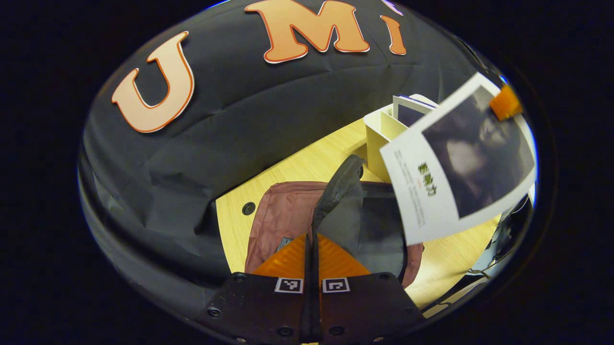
### closer to camera: the table seen at (297, 167) or the dusty-red schoolbag seen at (283, 211)?
the dusty-red schoolbag

### closer to camera: the surface at (308, 122) or the surface at (283, 228)?
the surface at (283, 228)

### closer to camera: the surface at (404, 121) or the surface at (219, 142)?
the surface at (404, 121)

### closer to camera: the surface at (345, 150) or the surface at (295, 97)?
the surface at (295, 97)

### Has the surface at (178, 195) got more than 7in of space between it and the camera? Return a boolean.
true

### Measure how far the table seen at (297, 167) and the surface at (219, 142) are from each other. I need it in inches.
11.8in

